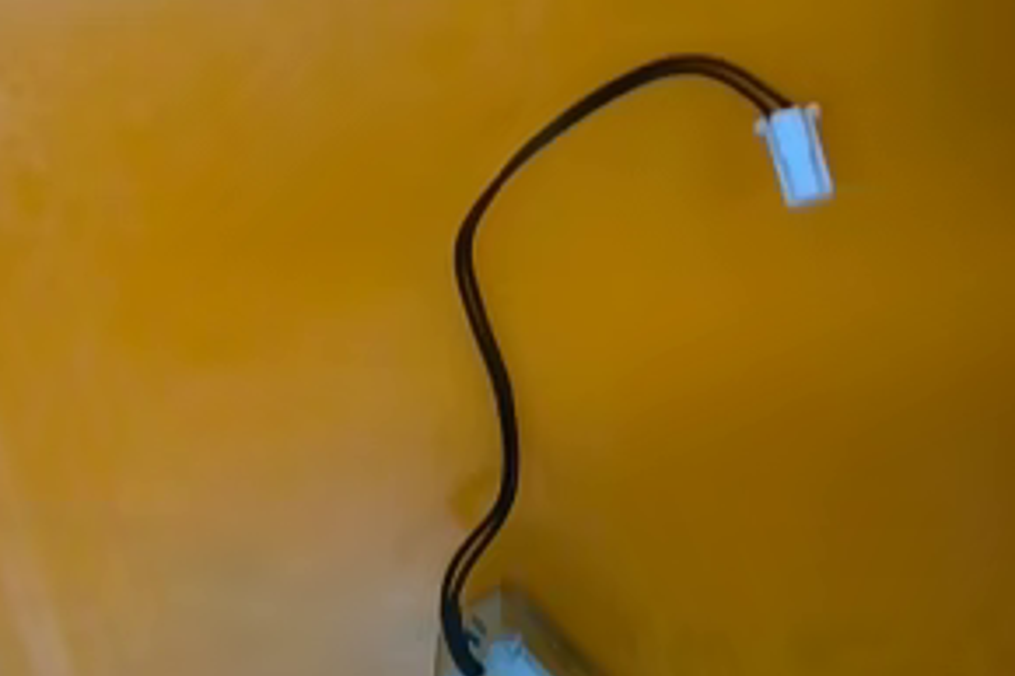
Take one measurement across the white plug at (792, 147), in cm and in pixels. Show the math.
Actual span ≈ 1.0 cm
Endpoints: (785, 106), (804, 206)
Span in pixels = √((804 − 785)² + (206 − 106)²) = 102 px
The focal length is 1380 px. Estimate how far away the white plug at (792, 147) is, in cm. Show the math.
Depth = focal length × actual span / span in pixels = 1380 × 1.0 / 102 = 13.5 cm
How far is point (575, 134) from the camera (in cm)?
13.0
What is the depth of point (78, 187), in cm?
13.0
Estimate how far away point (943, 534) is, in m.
0.15
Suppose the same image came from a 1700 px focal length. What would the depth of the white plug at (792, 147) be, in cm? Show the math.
Depth = focal length × actual span / span in pixels = 1700 × 1.0 / 102 = 16.7 cm
